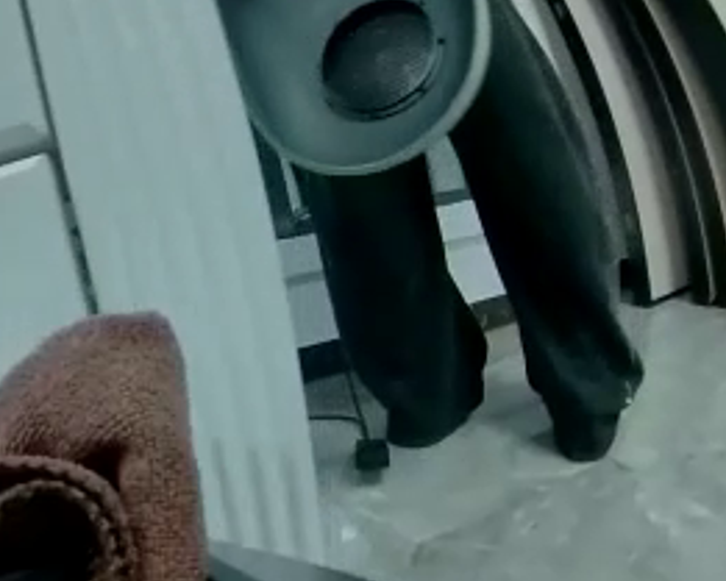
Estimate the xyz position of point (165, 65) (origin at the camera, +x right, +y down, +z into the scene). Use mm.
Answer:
(-44, -59, 93)

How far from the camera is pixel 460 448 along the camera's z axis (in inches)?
26.30

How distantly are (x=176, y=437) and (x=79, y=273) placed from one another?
0.157 ft

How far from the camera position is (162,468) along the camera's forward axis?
6.9 cm

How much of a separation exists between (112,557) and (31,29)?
127mm

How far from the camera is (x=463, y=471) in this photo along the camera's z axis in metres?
0.620

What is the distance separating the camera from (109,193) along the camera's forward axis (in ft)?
0.287

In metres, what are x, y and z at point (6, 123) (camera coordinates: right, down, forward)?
(-0.081, -0.046, 0.075)

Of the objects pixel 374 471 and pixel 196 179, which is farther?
pixel 374 471

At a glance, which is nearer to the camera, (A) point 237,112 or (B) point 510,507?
(A) point 237,112

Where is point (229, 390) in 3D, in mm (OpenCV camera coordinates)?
(-33, 26, 103)

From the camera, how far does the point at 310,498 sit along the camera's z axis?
0.116 metres

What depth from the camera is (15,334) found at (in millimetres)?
77

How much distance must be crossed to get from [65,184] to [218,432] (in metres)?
0.076

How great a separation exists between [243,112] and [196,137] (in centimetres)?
1.4

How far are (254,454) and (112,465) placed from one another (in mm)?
46

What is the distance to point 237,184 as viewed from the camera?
0.335 ft

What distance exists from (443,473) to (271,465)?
1.873 feet

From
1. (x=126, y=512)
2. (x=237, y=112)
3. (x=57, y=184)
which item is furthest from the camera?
(x=237, y=112)

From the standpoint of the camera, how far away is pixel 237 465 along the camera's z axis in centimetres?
10.5

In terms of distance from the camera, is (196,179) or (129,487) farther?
(196,179)

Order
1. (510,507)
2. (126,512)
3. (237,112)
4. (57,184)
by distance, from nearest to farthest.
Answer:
(126,512)
(57,184)
(237,112)
(510,507)

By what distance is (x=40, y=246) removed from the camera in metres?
0.079
